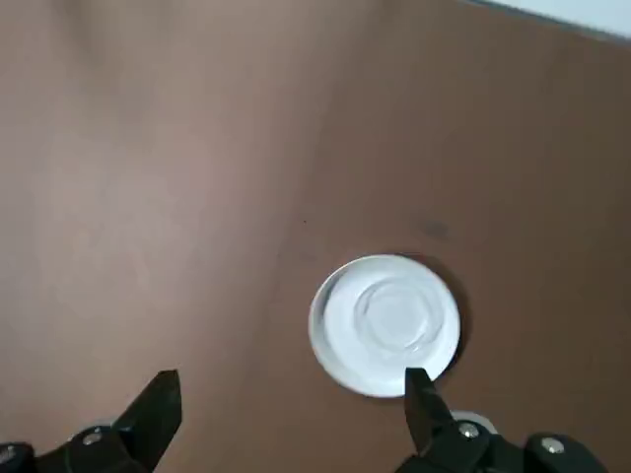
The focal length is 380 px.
which way to nudge the arm for the ringed dish near [385, 323], left or right right
How much further along its pointing direction must the tool tip go to reach the level of the ringed dish near [385, 323]? Roughly is fine. Say it as you would aloud. three hundred twenty-nine millimetres
